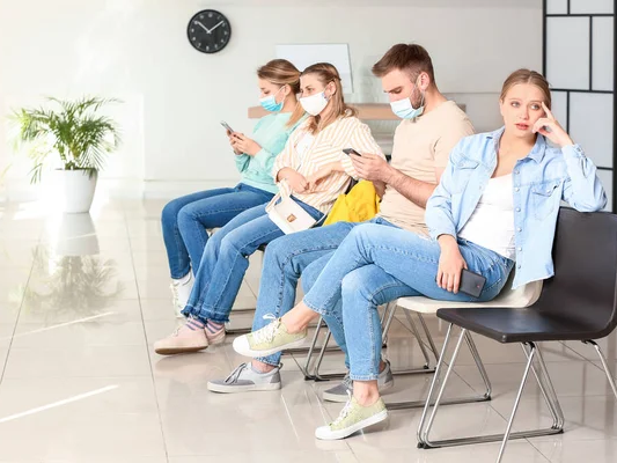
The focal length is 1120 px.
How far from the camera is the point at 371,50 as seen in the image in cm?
883

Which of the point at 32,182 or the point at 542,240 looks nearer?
the point at 542,240

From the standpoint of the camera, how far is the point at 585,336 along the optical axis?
293 centimetres

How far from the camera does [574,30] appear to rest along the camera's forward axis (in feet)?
25.1

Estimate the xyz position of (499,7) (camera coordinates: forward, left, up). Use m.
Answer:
(9.00, -1.53, 1.79)

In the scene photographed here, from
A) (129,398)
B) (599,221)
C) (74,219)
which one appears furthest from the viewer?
(74,219)

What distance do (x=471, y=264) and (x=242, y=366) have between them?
98cm

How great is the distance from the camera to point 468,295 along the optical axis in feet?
10.6

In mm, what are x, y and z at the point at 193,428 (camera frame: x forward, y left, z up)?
(3351, 343, -590)

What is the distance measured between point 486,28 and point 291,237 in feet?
18.7

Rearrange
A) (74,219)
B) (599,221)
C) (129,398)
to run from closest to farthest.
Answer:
1. (599,221)
2. (129,398)
3. (74,219)

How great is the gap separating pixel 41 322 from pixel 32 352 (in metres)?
0.49

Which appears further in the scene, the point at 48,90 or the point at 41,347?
the point at 48,90

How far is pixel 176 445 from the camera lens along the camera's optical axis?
3200mm

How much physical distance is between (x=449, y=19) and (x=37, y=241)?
3.91 m

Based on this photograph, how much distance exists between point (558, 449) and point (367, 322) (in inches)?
25.4

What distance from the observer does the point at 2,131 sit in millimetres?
8603

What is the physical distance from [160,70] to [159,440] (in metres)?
5.80

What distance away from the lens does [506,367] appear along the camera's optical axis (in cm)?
405

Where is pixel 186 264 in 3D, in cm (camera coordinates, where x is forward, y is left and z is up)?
(479, 52, -14)

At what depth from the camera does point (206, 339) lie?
13.8 ft

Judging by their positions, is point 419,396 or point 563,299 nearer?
point 563,299

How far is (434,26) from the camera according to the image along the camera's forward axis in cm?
891
